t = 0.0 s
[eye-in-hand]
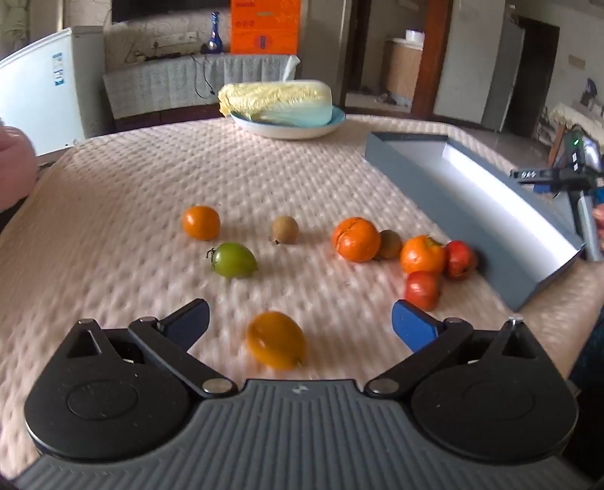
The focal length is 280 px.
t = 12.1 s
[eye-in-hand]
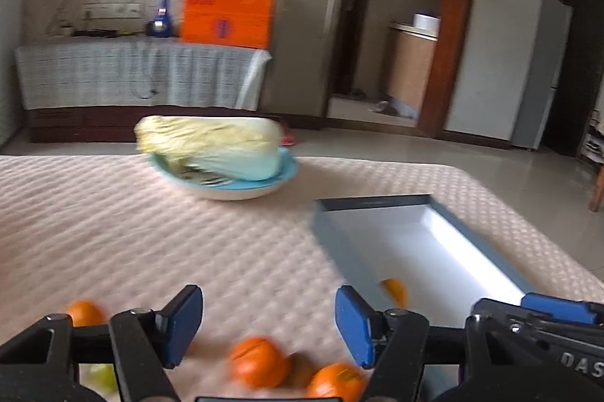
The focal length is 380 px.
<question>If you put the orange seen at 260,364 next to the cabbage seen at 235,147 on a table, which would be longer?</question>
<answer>cabbage</answer>
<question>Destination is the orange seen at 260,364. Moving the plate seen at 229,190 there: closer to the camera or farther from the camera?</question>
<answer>closer</answer>
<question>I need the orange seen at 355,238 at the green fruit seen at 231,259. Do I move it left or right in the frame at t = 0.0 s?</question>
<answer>left</answer>
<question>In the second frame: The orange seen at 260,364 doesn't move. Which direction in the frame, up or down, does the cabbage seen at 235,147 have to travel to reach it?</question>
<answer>down</answer>
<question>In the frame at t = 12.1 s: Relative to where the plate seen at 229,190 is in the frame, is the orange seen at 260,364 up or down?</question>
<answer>down</answer>
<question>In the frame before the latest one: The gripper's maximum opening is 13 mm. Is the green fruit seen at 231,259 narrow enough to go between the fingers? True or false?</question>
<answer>False</answer>
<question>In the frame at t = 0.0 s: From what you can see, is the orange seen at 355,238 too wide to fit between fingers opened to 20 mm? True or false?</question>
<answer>True</answer>
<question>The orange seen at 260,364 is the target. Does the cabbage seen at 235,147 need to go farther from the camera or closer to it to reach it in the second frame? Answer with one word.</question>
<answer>closer</answer>
